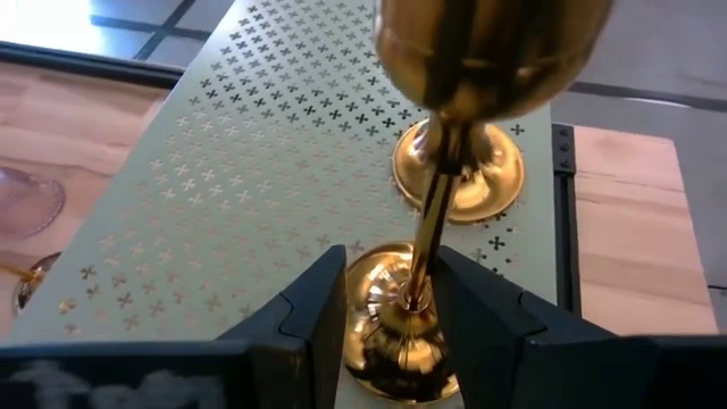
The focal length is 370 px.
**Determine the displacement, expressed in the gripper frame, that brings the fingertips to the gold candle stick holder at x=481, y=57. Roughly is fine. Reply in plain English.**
In gripper coordinates, the offset from the fingertips to the gold candle stick holder at x=481, y=57 is 1 centimetre to the right, 6 centimetres up and 4 centimetres back.

